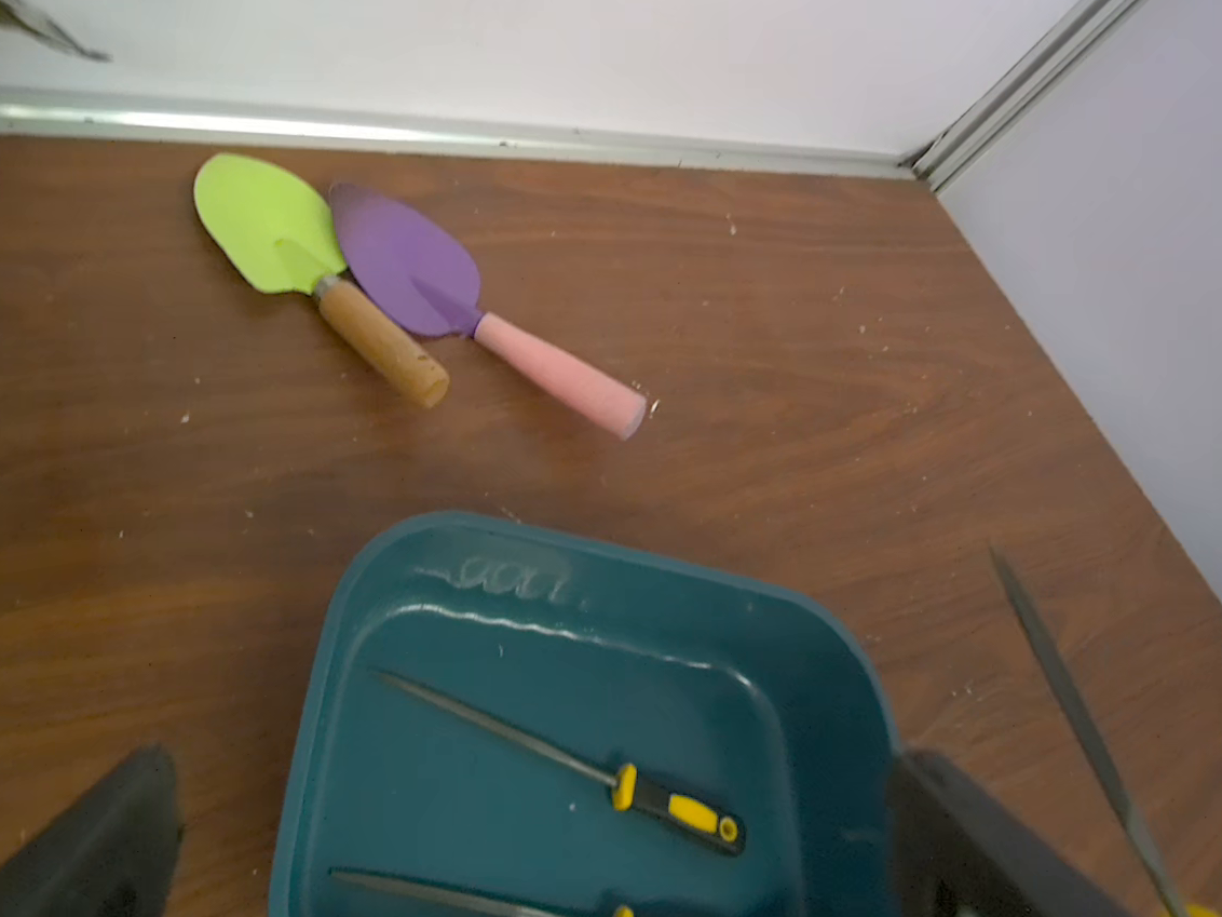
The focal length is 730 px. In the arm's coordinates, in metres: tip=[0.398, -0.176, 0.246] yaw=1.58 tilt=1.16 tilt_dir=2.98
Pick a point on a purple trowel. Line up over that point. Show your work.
Purple trowel: at (417, 272)
Where the gripper would land: (301, 887)
Gap right in the image ≈ 0.016 m
Gap up in the image ≈ 0.276 m
Image right, in the arm's axes = (cos(yaw), sin(yaw)) = (cos(1.58), sin(1.58)) = (-0.009, 1.000)
Image up, in the arm's axes = (-sin(yaw), cos(yaw)) = (-1.000, -0.009)
Move = gap right × image right + gap up × image up = 0.016 × (-0.009, 1.000) + 0.276 × (-1.000, -0.009) = (-0.276, 0.014) m
New position = tip + move = (0.398, -0.176) + (-0.276, 0.014) = (0.122, -0.162) m
Distance to move = √((-0.276)² + 0.014²) = 0.276 m
Already lined up (within 0.02 m)? 0.276 ≥ 0.02, so no
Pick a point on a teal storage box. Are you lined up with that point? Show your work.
Teal storage box: at (662, 663)
Where the gripper would land: (301, 887)
Gap right in the image ≈ 0.156 m
Gap up in the image ≈ 0.089 m
Image right, in the arm's axes = (cos(yaw), sin(yaw)) = (cos(1.58), sin(1.58)) = (-0.009, 1.000)
Image up, in the arm's axes = (-sin(yaw), cos(yaw)) = (-1.000, -0.009)
Move = gap right × image right + gap up × image up = 0.156 × (-0.009, 1.000) + 0.089 × (-1.000, -0.009) = (-0.090, 0.155) m
New position = tip + move = (0.398, -0.176) + (-0.090, 0.155) = (0.308, -0.021) m
Distance to move = √((-0.090)² + 0.155²) = 0.179 m
Lined up (within 0.02 m)? 0.179 ≥ 0.02, so no
